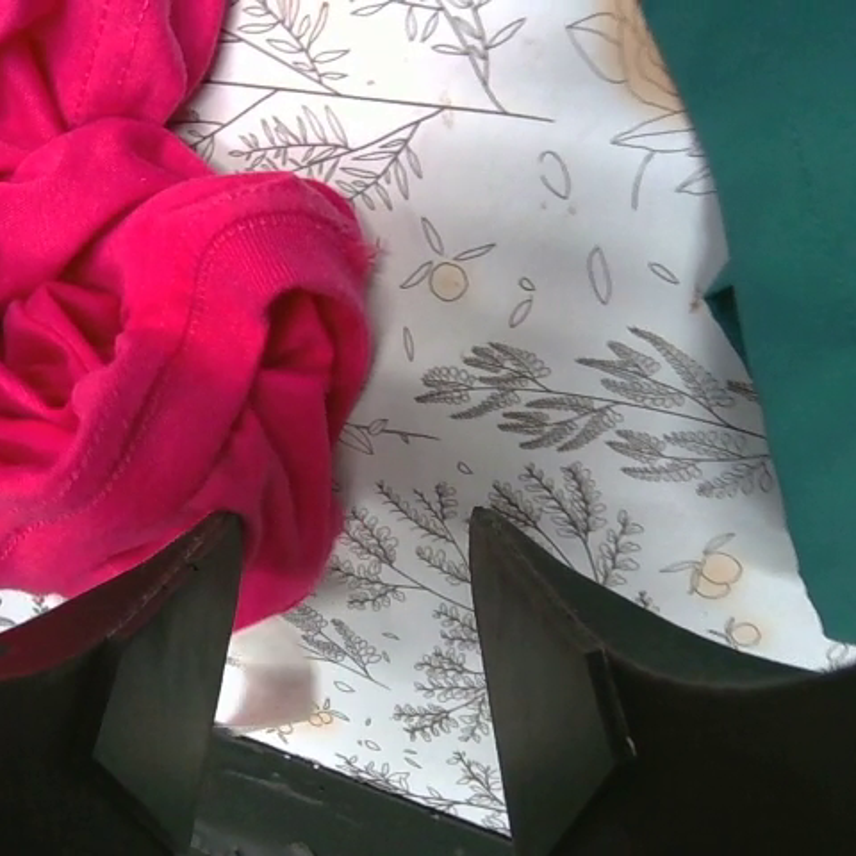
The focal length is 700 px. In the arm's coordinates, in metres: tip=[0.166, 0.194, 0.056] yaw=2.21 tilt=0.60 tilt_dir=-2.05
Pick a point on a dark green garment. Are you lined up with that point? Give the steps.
Dark green garment: pixel (806, 97)
Going straight down, the gripper lands at: (404, 454)
Offset right in the image ~ 0.076 m
Offset up in the image ~ 0.083 m
Image right, in the arm's axes = (cos(yaw), sin(yaw)) = (cos(2.21), sin(2.21)) = (-0.597, 0.803)
Image up, in the arm's axes = (-sin(yaw), cos(yaw)) = (-0.803, -0.597)
Move = offset right * image right + offset up * image up = 0.076 * (-0.597, 0.803) + 0.083 * (-0.803, -0.597) = (-0.112, 0.011) m
New position = tip + move = (0.166, 0.194) + (-0.112, 0.011) = (0.054, 0.205) m
Distance to move = sqrt((-0.112)**2 + 0.011**2) = 0.113 m
Lined up (within 0.02 m)? 0.113 >= 0.02, so no
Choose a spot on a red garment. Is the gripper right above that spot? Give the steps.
Red garment: pixel (77, 343)
Going straight down, the gripper lands at: (404, 454)
Offset right in the image ~ -0.060 m
Offset up in the image ~ 0.037 m
Image right, in the arm's axes = (cos(yaw), sin(yaw)) = (cos(2.21), sin(2.21)) = (-0.597, 0.803)
Image up, in the arm's axes = (-sin(yaw), cos(yaw)) = (-0.803, -0.597)
Move = offset right * image right + offset up * image up = -0.060 * (-0.597, 0.803) + 0.037 * (-0.803, -0.597) = (0.006, -0.070) m
New position = tip + move = (0.166, 0.194) + (0.006, -0.070) = (0.172, 0.124) m
Distance to move = sqrt(0.006**2 + (-0.070)**2) = 0.070 m
Lined up (within 0.02 m)? 0.070 >= 0.02, so no
